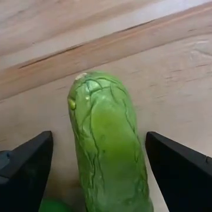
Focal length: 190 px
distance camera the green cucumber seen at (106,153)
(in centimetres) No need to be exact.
8 centimeters
